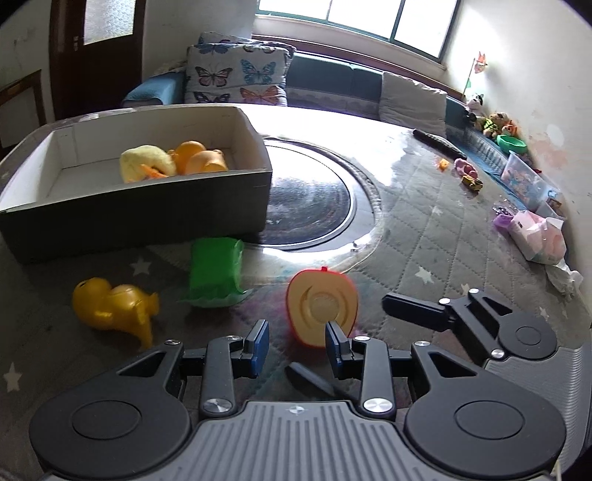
Q: Estimate the camera's range to the quilted desk near (444, 237). Not visible? Then just say NOT_FOUND.
A: approx. 33.4 cm
Q: distance the spot at (212, 377) and the spot at (241, 79)
A: approx. 166.9 cm
Q: Locate the red-rimmed plastic half apple with one point. Not visible? Then just say NOT_FOUND.
A: (320, 308)
Q: Is a grey cardboard box in the frame? Yes or no?
A: yes
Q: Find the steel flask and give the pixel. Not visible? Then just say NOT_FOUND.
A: NOT_FOUND
